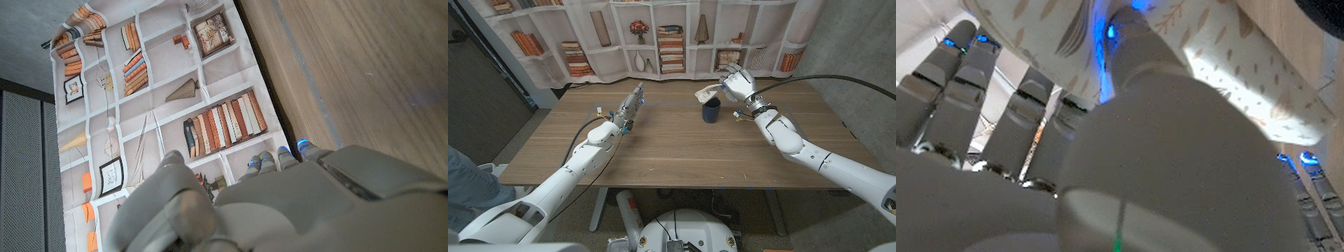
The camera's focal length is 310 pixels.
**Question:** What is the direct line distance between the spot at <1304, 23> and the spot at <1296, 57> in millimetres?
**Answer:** 71 millimetres

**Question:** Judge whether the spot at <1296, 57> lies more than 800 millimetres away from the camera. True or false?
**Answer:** False

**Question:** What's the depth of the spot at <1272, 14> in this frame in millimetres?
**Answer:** 488 millimetres

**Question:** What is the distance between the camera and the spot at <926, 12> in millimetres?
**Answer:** 416 millimetres

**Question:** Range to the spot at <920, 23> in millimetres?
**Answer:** 423 millimetres

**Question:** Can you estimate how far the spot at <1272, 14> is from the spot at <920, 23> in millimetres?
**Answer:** 515 millimetres

